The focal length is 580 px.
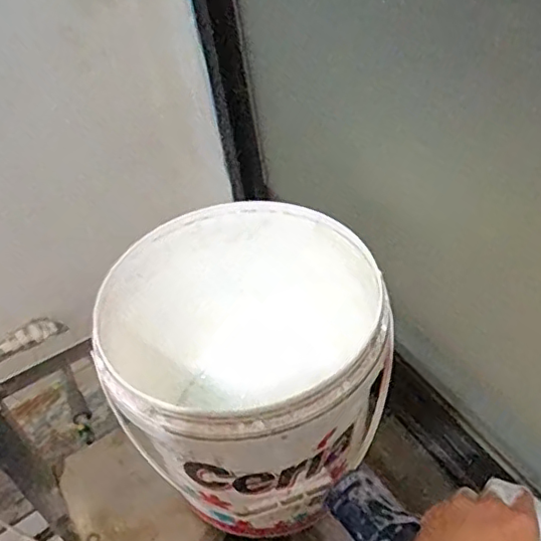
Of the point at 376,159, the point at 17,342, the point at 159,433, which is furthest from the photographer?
the point at 17,342

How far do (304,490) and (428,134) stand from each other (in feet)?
1.952

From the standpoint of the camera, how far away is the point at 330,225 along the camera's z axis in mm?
686

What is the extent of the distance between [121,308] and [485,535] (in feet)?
1.567

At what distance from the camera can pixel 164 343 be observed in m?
0.812

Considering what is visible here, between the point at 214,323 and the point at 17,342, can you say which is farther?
the point at 17,342

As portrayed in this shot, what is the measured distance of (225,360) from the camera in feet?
2.873

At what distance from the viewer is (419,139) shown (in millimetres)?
940

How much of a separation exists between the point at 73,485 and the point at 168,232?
37.8 centimetres

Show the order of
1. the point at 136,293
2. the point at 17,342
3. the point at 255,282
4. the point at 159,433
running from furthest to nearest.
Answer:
the point at 17,342 → the point at 255,282 → the point at 136,293 → the point at 159,433

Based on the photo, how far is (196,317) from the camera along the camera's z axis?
31.78 inches

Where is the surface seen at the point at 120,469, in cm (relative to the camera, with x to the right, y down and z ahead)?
(-20.9, 27.6, 80.9)

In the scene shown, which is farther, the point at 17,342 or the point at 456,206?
the point at 17,342

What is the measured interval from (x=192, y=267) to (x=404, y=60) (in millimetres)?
459

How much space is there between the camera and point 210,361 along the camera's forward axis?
0.867m

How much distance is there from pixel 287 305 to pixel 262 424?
358 mm

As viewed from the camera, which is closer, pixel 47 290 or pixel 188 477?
pixel 188 477

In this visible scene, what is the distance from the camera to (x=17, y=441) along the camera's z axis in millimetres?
1239

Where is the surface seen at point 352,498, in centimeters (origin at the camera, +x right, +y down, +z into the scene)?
(8.4, 23.2, 59.6)

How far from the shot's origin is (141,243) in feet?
2.231

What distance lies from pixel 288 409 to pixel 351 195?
1.765 ft

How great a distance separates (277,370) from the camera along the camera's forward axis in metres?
0.919

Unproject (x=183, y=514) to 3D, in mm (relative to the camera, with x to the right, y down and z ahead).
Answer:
(-113, 317, 757)
